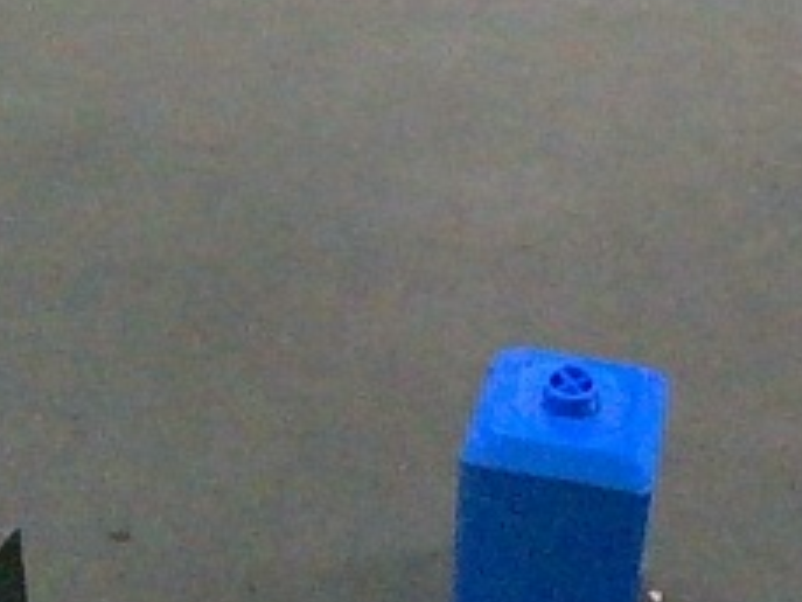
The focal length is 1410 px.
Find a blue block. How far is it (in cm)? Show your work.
Location: (562, 519)
Edge pixels: (455, 506), (646, 532)
Size in the image = sqrt((646 - 455)^2 + (532 - 506)^2) = 193 px
Actual size: about 4.6 cm
Depth = focal length * actual size / size in the image = 1410 * 4.6 / 193 = 33.6 cm
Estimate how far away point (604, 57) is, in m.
0.716
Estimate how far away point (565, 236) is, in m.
0.556
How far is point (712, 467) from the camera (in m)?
0.436
